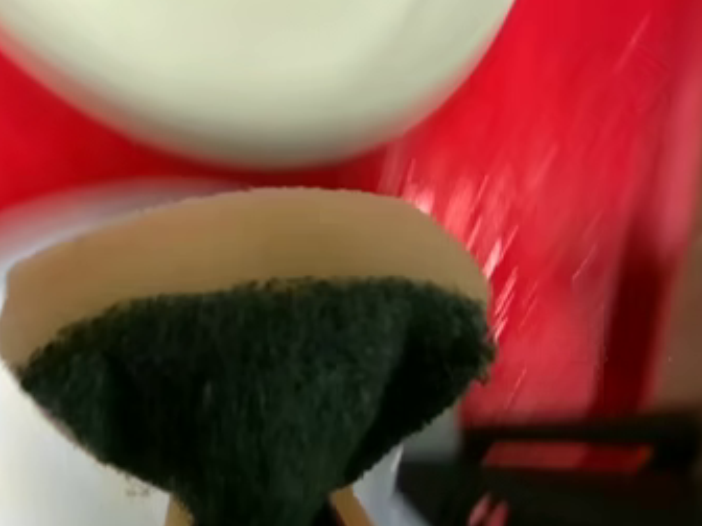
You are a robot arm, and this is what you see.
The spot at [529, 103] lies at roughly 9 inches from the camera.
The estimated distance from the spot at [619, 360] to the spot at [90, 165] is 9 inches.
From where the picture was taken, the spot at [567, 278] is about 10 inches away.
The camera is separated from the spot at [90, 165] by 6 inches.
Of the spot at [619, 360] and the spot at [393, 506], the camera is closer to the spot at [393, 506].
